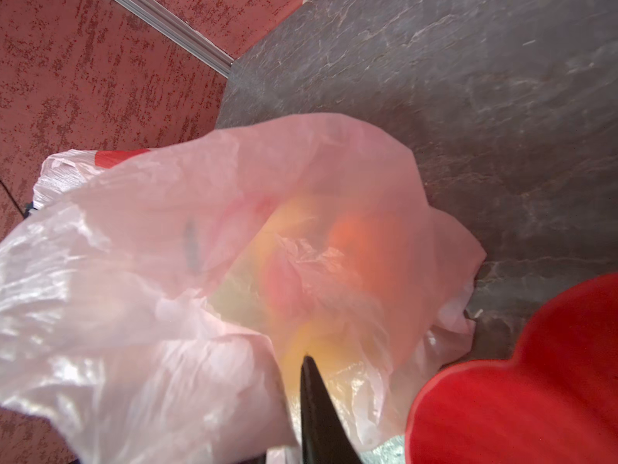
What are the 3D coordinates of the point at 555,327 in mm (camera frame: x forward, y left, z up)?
(123, -103, -37)

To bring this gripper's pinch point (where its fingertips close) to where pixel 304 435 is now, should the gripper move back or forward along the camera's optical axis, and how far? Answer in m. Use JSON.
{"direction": "back", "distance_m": 0.024}

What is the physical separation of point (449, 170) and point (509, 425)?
153mm

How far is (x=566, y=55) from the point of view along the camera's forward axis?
0.597 feet

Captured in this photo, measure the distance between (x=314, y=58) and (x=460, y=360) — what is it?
0.38 metres

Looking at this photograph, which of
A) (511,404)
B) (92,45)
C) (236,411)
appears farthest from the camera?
(92,45)

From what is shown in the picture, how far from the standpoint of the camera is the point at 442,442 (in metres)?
0.15

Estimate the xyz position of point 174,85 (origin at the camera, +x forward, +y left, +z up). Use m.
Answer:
(0.598, 0.332, 0.336)

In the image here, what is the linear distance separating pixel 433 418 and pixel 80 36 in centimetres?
77.1

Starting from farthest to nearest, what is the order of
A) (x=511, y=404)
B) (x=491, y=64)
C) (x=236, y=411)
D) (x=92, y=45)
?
(x=92, y=45) > (x=491, y=64) > (x=511, y=404) > (x=236, y=411)

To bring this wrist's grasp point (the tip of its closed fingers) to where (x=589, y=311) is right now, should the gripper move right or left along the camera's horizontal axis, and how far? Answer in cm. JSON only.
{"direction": "right", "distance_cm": 12.4}

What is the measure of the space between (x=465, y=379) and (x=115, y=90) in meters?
0.72

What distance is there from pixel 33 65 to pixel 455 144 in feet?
2.31

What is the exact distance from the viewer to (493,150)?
19.8cm

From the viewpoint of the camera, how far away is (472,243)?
0.634 ft

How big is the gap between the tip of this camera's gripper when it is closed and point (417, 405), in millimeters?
94

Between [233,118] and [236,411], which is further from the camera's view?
[233,118]

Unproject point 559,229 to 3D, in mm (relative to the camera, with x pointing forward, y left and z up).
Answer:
(167, -142, 2)

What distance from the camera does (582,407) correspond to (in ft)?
0.43

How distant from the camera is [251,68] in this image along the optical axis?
0.54 metres

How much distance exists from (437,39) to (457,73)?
0.150 feet

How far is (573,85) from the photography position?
17.7 cm

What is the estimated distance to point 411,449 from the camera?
14.6 cm

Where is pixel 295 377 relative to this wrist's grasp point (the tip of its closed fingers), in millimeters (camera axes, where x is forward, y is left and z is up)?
(55, -3, -29)

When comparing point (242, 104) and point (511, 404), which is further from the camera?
point (242, 104)

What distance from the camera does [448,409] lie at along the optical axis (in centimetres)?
14.5
